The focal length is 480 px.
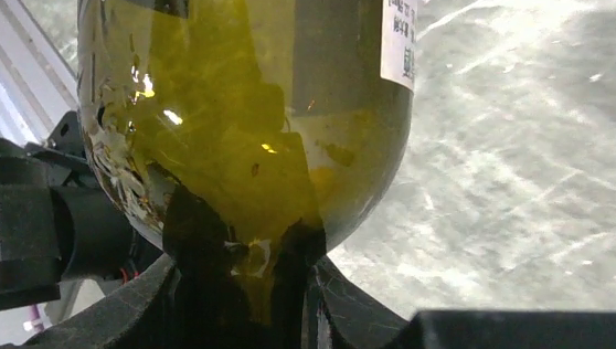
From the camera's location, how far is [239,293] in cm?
10.1

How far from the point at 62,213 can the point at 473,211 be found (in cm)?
23.2

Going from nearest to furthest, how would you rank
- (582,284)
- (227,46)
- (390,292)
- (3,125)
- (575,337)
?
(575,337), (227,46), (582,284), (390,292), (3,125)

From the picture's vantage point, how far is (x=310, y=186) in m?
0.09

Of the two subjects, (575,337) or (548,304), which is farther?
(548,304)

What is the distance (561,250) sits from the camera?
240 mm

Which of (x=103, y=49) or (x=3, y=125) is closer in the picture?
(x=103, y=49)

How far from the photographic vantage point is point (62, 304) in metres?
0.35

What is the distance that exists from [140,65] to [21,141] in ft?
1.20

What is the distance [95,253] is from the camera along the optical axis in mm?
284

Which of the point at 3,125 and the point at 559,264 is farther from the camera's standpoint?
the point at 3,125

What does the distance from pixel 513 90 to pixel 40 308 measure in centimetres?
36.7

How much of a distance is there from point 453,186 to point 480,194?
0.01m

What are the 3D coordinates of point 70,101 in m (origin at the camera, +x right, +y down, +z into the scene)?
(-0.191, -0.059, 0.372)

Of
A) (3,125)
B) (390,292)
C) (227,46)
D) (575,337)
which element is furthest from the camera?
(3,125)

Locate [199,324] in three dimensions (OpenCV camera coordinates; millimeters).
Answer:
(-25, 34, 106)

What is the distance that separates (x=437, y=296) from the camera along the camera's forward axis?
0.26 m

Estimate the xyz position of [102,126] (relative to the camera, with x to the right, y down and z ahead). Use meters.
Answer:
(-0.043, -0.010, 0.097)

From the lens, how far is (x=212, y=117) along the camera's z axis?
0.09m

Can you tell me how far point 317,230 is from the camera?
4.00 inches

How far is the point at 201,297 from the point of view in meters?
0.10

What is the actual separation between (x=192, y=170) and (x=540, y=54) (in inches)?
8.65

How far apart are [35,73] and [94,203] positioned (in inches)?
6.81
